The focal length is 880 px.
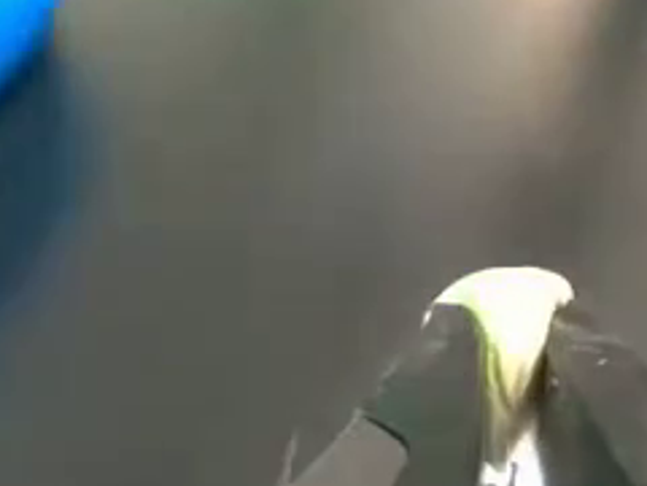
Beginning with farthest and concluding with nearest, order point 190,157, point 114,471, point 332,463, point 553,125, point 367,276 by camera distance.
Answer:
1. point 553,125
2. point 190,157
3. point 367,276
4. point 114,471
5. point 332,463

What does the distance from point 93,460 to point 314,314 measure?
0.216 ft

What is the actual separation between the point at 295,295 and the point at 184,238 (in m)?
0.036

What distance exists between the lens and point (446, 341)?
0.091 m

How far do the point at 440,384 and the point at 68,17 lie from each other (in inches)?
10.17

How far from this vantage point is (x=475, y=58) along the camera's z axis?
1.020 feet

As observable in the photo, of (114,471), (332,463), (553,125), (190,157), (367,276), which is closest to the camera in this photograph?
(332,463)

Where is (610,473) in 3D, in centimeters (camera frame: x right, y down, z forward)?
(2.2, 1.8, 6.5)

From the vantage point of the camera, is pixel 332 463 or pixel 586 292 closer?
pixel 332 463

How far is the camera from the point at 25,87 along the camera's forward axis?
0.923ft

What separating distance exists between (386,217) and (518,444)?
17.4 cm

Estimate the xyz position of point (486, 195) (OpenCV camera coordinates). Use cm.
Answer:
(5.2, -1.5, 27.1)

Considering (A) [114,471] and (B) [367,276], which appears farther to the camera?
(B) [367,276]

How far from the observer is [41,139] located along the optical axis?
10.63 inches

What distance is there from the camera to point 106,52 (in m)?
0.294

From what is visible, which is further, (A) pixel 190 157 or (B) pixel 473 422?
(A) pixel 190 157

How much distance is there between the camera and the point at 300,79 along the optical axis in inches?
11.63

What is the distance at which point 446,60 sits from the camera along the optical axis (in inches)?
12.15

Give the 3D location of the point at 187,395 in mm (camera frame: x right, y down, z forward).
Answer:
(-33, 37, 223)

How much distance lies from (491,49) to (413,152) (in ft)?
0.209

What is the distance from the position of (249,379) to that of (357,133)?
0.308 feet

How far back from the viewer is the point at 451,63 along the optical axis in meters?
0.309

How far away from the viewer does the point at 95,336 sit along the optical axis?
23.1cm
